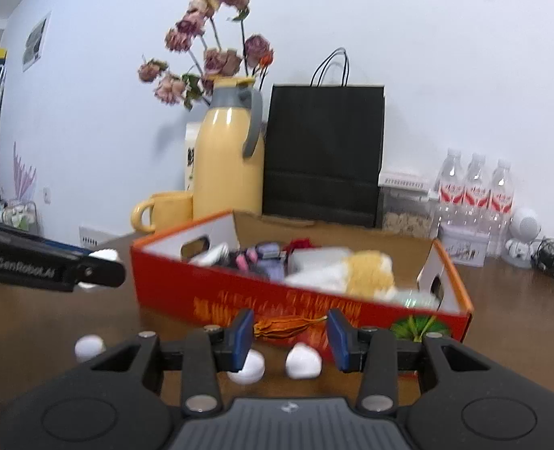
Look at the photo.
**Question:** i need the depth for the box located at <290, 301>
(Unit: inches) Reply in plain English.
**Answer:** Around 9.0 in.

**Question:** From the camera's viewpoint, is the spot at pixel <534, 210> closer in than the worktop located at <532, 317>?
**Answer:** No

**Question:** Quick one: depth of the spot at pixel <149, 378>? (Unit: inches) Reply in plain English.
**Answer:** Estimated at 2.7 in.

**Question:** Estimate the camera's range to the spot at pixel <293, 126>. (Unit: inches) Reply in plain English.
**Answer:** Roughly 24.5 in.

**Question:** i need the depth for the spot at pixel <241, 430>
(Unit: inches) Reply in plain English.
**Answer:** Its depth is about 1.8 in.

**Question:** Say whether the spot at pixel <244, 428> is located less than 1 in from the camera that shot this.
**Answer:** No

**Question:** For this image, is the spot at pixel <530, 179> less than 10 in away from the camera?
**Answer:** No

